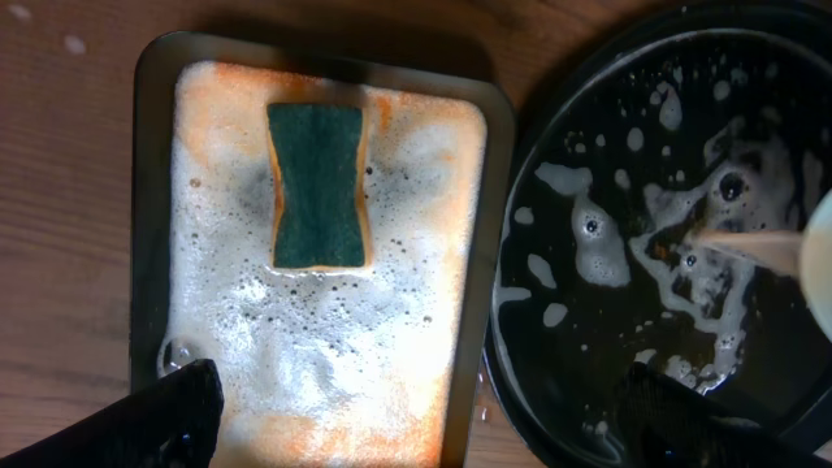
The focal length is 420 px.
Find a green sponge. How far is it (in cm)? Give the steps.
Position in the image: (313, 129)
Endpoints: (314, 104), (321, 267)
Size in pixels = sqrt((321 - 314)^2 + (267 - 104)^2) = 163 px
True size ≈ 8.6 cm
Distance from the camera = focal length * true size / size in pixels = 420 * 8.6 / 163 = 22.2 cm
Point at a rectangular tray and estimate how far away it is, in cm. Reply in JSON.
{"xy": [180, 50], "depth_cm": 20.8}
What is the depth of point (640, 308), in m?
0.297
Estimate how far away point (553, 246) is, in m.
0.278
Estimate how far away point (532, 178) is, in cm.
26.5
